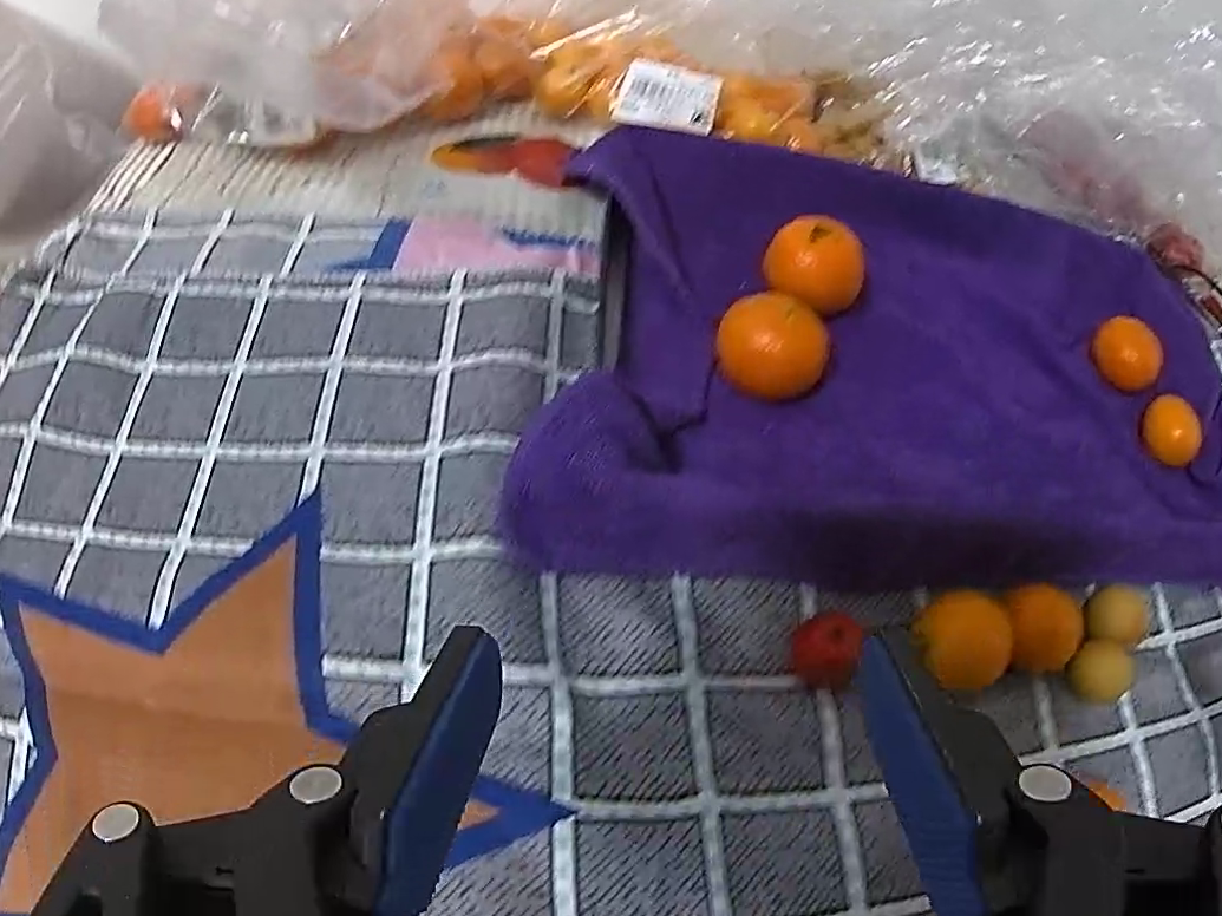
<question>Does the width of the small round orange at (773, 342) fall short of 7 cm?</question>
<answer>yes</answer>
<question>Direction check: does moving the purple towel at (958, 443) to the small round orange at (773, 342) mean going left or right in the image?</question>
<answer>left</answer>
